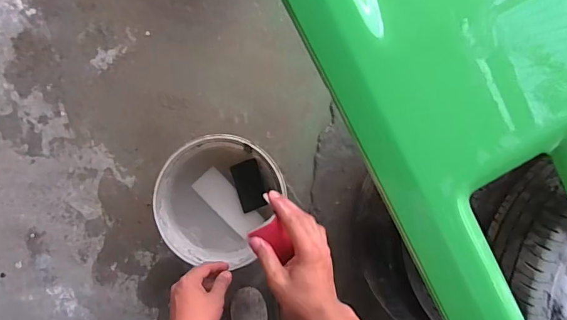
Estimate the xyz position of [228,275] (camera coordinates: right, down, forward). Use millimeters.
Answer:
(-82, 170, 615)

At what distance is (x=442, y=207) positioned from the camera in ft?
1.707

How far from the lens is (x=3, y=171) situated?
118.5 cm

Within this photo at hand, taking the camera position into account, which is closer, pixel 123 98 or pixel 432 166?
pixel 432 166

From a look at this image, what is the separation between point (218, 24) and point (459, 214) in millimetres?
951

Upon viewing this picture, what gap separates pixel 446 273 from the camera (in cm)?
53.5

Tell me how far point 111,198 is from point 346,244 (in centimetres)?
70.6

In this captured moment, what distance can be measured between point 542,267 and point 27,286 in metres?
1.265

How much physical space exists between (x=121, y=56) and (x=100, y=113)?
17.7 centimetres

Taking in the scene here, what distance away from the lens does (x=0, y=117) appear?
1.191 m

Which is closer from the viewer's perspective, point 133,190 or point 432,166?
point 432,166

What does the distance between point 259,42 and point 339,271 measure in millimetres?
715

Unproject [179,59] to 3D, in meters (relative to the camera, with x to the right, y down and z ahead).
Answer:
(-0.306, -0.294, 1.251)

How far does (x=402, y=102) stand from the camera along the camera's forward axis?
511mm

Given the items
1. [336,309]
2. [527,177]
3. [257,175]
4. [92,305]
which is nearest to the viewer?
[336,309]

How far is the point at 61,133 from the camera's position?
1206 millimetres

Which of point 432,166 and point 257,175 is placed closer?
point 432,166

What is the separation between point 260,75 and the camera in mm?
1266

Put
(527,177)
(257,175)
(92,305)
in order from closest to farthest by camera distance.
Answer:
(527,177) < (257,175) < (92,305)

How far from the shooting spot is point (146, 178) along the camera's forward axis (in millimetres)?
1221

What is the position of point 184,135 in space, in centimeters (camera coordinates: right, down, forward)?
(-29.3, -7.2, 124.9)

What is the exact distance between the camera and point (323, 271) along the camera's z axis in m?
0.502

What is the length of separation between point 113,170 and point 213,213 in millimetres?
375
